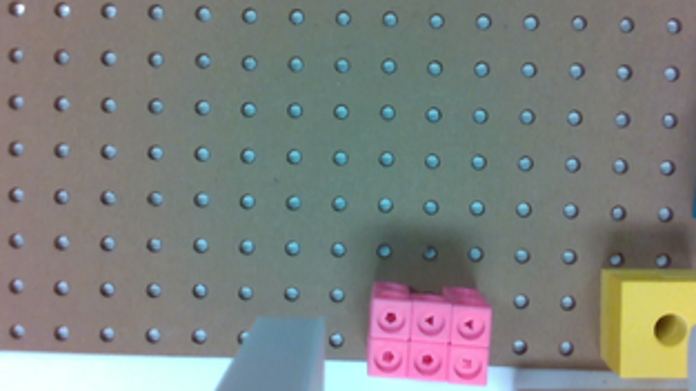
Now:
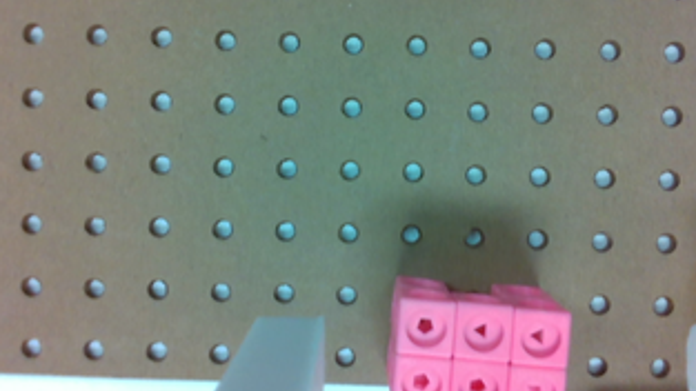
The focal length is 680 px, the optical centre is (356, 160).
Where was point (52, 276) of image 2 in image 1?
[122, 282]
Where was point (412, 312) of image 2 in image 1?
[381, 308]
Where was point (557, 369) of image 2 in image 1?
[482, 348]
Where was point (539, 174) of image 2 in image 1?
[477, 206]
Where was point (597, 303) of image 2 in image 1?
[519, 300]
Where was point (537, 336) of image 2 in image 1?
[468, 324]
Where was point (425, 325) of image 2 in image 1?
[391, 317]
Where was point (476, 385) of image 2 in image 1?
[426, 359]
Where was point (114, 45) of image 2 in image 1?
[167, 114]
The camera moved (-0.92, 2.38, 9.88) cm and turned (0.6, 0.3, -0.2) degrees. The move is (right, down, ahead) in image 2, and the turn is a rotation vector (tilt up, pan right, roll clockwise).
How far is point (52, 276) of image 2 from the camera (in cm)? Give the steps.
Match in image 1: (122, 282)
Lens distortion: small
Without the rotation = (122, 282) rotated by (-0.6, -0.3, 0.2) degrees = (117, 289)
Parallax in x = 117 − 52 = 65 px
Pixels from centre = 117 − 356 = -239 px
Depth = (focal length × move right − pixels from centre × move ahead) / parallax = (680 × (-0.92) − (-239) × 9.88) / 65 = (-625.6 − (-2361.32)) / 65 = 1735.72 / 65 = 26.7 cm
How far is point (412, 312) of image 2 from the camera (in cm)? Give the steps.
Match in image 1: (381, 308)
Lens distortion: small
Without the rotation = (381, 308) rotated by (-0.6, -0.3, 0.2) degrees = (377, 316)
Parallax in x = 377 − 412 = -35 px
Pixels from centre = 377 − 356 = 21 px
Depth = (focal length × move right − pixels from centre × move ahead) / parallax = (680 × (-0.92) − 21 × 9.88) / (-35) = (-625.6 − 207.48) / (-35) = -833.08 / (-35) = 23.8 cm
